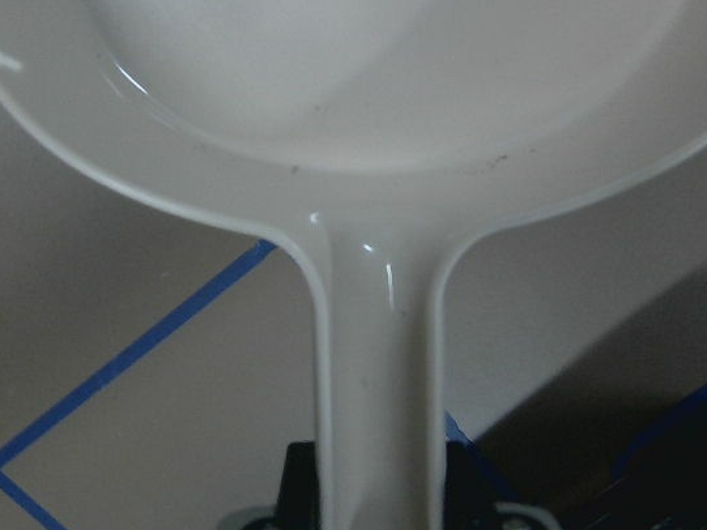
### Tell me by how much the surface at (x=676, y=283) is farther from the camera than the surface at (x=510, y=103). Measure in mm. No need to be exact. Answer in JSON.
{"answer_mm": 156}

### Which lies at the greater depth: the surface at (x=477, y=197) or the surface at (x=183, y=381)? Answer in JSON.
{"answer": "surface at (x=183, y=381)"}

### Estimate how far from the lens the surface at (x=655, y=115) is. Measure in mm. No need to be exact. Answer in JSON.
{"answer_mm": 175}

### the depth at the surface at (x=307, y=289) in mm? No need to be exact. Answer in JSON.
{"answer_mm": 337}

### Compute the depth of the surface at (x=191, y=357) in camera coordinates. Measure in mm. No need to be exact. Answer in JSON.
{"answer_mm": 346}

### Can you measure the surface at (x=477, y=197) to the surface at (x=510, y=103) in mm? No need to be exact. Answer in JSON.
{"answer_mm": 43}

